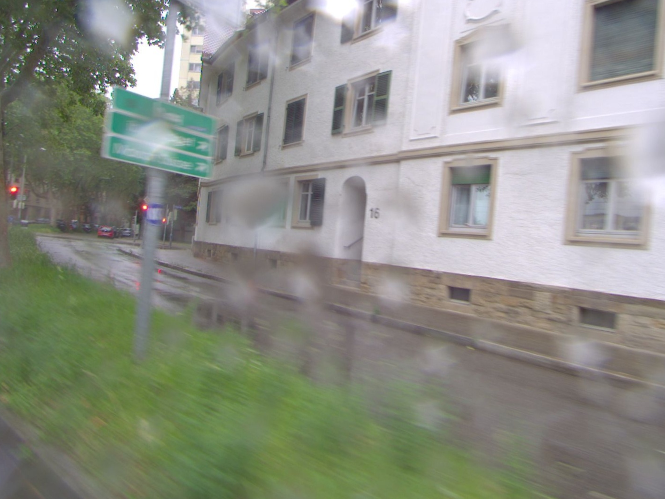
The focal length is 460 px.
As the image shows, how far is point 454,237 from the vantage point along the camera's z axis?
1108cm

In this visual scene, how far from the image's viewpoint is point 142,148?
421 centimetres

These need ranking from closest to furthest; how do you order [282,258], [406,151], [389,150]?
[406,151] < [389,150] < [282,258]

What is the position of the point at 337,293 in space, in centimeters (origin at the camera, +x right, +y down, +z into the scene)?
(15, 112, 1228)

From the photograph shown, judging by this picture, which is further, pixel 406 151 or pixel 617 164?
pixel 406 151

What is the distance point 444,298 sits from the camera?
1116 centimetres

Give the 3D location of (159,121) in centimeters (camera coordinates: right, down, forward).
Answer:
(-155, -110, 428)

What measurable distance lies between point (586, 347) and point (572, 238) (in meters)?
2.36

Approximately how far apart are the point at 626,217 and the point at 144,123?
8692 mm

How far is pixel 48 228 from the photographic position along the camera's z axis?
58.4m

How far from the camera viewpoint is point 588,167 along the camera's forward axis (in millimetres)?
9000

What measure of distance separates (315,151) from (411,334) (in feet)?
31.4

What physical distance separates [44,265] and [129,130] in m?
6.79

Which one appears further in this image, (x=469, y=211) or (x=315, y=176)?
(x=315, y=176)

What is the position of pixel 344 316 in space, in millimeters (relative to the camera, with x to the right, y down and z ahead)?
(269, 1329, 9567)

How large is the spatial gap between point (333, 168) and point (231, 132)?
8826 millimetres

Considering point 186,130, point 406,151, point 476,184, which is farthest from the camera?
point 406,151

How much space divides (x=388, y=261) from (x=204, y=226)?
14.7 m

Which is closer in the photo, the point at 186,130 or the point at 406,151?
the point at 186,130

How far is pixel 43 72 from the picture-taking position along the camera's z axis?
3763 mm

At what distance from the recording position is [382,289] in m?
13.1

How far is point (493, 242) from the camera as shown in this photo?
1027cm

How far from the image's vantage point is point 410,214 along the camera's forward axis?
40.1ft
